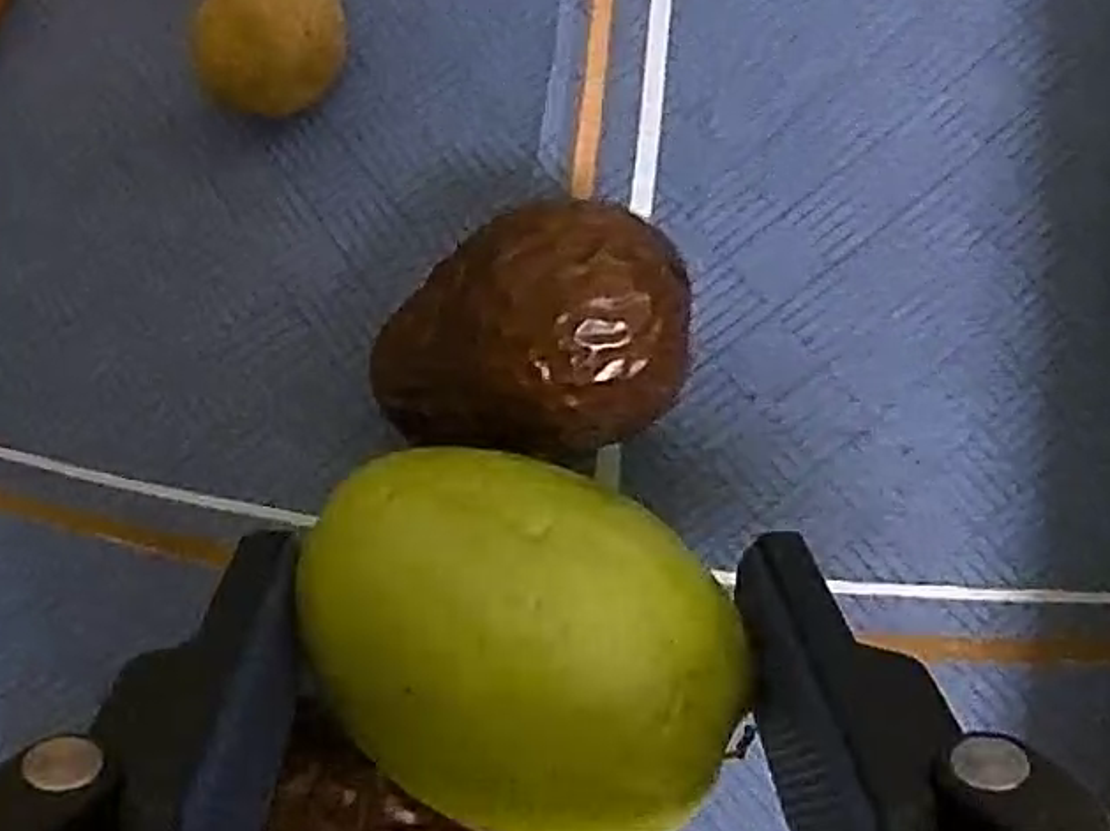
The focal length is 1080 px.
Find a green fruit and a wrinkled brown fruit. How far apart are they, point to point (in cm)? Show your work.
Green fruit: at (512, 632), depth ≈ 9.5 cm
Wrinkled brown fruit: at (551, 337), depth ≈ 13.3 cm
Offset across the image ≈ 2.5 cm
Depth offset = 13.3 − 9.5 = 3.8 cm
Distance = √(offset across the image² + depth offset²) = √(2.5² + 3.8²) = 4.5 cm
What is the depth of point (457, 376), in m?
0.137
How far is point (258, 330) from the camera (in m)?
0.168
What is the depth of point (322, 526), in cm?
11.0
